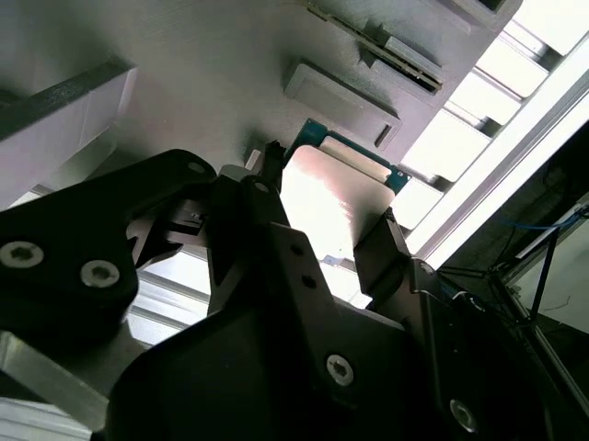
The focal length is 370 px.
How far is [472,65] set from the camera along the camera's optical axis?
0.17 meters

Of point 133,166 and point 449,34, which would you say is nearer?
point 133,166

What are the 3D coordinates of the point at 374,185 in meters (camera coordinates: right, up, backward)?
(0.032, 0.013, -0.146)

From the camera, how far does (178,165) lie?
110 mm

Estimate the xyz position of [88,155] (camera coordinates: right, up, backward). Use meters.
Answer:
(-0.114, 0.035, -0.203)

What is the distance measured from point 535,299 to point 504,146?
1016 millimetres

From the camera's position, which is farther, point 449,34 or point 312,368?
point 449,34

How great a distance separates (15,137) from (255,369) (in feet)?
0.32

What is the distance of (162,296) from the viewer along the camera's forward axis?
257 mm

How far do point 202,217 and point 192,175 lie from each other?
0.01 metres

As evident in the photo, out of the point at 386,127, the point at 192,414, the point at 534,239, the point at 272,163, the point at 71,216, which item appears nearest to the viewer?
the point at 192,414

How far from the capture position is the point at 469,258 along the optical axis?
4.227 ft

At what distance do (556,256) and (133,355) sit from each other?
135.3 cm

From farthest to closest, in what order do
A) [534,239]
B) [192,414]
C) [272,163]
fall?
[534,239] → [272,163] → [192,414]

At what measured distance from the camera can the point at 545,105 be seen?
0.19m

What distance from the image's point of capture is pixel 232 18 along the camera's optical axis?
6.38 inches

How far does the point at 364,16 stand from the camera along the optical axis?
0.529 feet

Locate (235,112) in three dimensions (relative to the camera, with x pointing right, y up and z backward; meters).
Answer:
(-0.030, 0.054, -0.187)

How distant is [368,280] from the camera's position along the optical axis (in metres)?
0.14

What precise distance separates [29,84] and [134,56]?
0.06 metres

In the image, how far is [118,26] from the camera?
16.4 cm

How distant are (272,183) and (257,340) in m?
0.07

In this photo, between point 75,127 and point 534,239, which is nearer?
point 75,127
